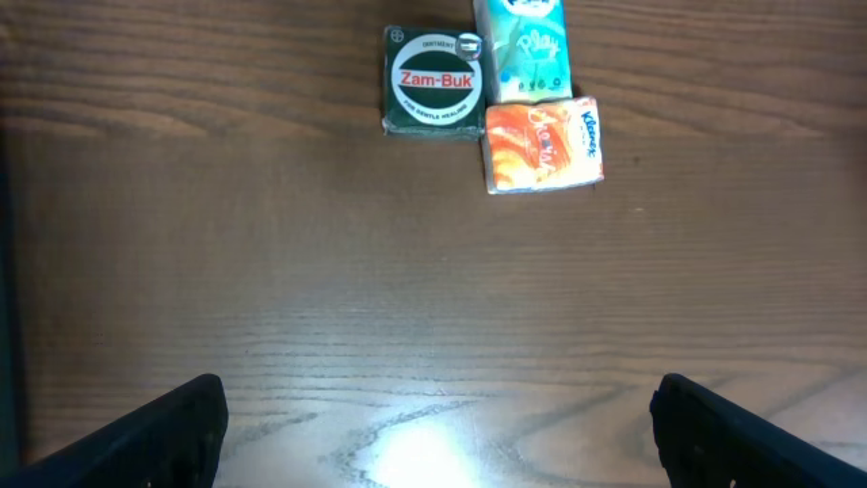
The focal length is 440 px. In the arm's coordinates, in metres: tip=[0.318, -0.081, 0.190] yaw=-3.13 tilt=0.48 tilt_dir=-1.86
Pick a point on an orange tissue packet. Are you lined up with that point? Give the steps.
Orange tissue packet: at (543, 137)
Spot straight below the gripper: (389, 295)
Offset right in the image ≈ 0.092 m
Offset up in the image ≈ 0.101 m
Image right, in the arm's axes = (cos(yaw), sin(yaw)) = (cos(-3.13), sin(-3.13)) = (-1.000, -0.012)
Image up, in the arm's axes = (-sin(yaw), cos(yaw)) = (0.012, -1.000)
Move = offset right × image right + offset up × image up = 0.092 × (-1.000, -0.012) + 0.101 × (0.012, -1.000) = (-0.091, -0.102) m
Target = tip + move = (0.318, -0.081) + (-0.091, -0.102) = (0.227, -0.183) m
Distance to move = √((-0.091)² + (-0.102)²) = 0.137 m
Lined up (within 0.02 m)? 0.137 ≥ 0.02, so no
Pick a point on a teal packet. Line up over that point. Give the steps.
Teal packet: at (522, 25)
Spot straight below the gripper: (389, 295)
Offset right in the image ≈ 0.077 m
Offset up in the image ≈ 0.168 m
Image right, in the arm's axes = (cos(yaw), sin(yaw)) = (cos(-3.13), sin(-3.13)) = (-1.000, -0.012)
Image up, in the arm's axes = (-sin(yaw), cos(yaw)) = (0.012, -1.000)
Move = offset right × image right + offset up × image up = 0.077 × (-1.000, -0.012) + 0.168 × (0.012, -1.000) = (-0.075, -0.169) m
Target = tip + move = (0.318, -0.081) + (-0.075, -0.169) = (0.243, -0.250) m
Distance to move = √((-0.075)² + (-0.169)²) = 0.185 m
Lined up to begin with (within 0.02 m)? 0.185 ≥ 0.02, so no
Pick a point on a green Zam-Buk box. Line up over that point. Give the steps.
Green Zam-Buk box: at (435, 99)
Spot straight below the gripper: (389, 295)
Offset right in the image ≈ 0.025 m
Offset up in the image ≈ 0.123 m
Image right, in the arm's axes = (cos(yaw), sin(yaw)) = (cos(-3.13), sin(-3.13)) = (-1.000, -0.012)
Image up, in the arm's axes = (-sin(yaw), cos(yaw)) = (0.012, -1.000)
Move = offset right × image right + offset up × image up = 0.025 × (-1.000, -0.012) + 0.123 × (0.012, -1.000) = (-0.024, -0.123) m
Target = tip + move = (0.318, -0.081) + (-0.024, -0.123) = (0.294, -0.204) m
Distance to move = √((-0.024)² + (-0.123)²) = 0.125 m
Lined up to begin with (within 0.02 m)? 0.125 ≥ 0.02, so no
